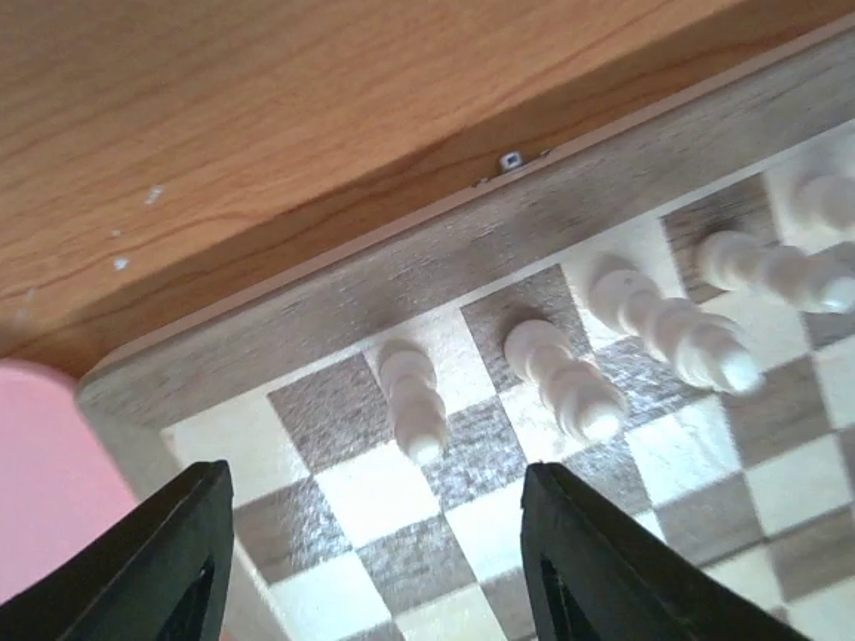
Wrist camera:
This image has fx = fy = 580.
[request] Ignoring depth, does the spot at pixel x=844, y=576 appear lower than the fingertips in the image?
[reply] yes
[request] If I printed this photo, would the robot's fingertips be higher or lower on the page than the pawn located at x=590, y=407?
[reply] lower
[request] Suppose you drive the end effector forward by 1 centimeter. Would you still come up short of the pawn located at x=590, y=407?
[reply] yes
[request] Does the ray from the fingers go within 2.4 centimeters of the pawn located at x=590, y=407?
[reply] no
